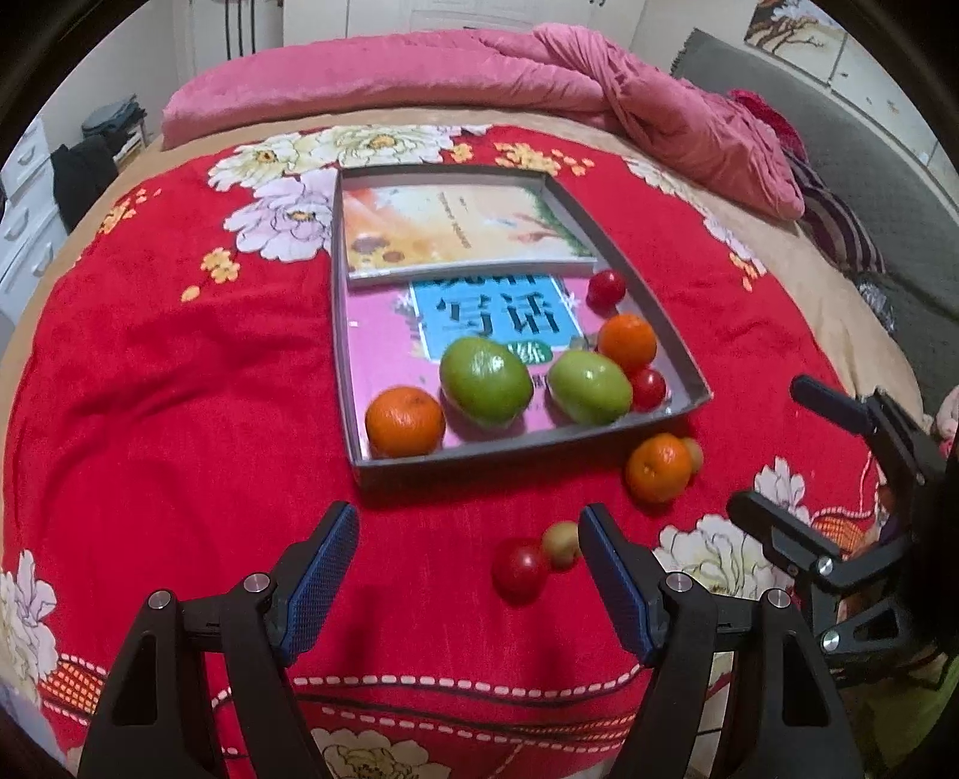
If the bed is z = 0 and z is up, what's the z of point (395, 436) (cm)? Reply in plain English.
Its height is 2.7cm.
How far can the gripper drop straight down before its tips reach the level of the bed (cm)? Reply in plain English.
I'd estimate 5.2cm.
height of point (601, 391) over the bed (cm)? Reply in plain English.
Its height is 3.2cm.
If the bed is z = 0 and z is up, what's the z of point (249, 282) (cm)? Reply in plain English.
It's 0.0cm up.
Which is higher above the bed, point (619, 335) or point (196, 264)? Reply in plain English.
It's point (619, 335).
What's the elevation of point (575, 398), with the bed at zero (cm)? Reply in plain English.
It's 2.4cm up.
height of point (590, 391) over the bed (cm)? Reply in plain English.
Its height is 3.0cm.
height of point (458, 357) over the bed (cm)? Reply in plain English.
Its height is 3.0cm.
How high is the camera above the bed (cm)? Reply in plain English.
It's 18.2cm up.
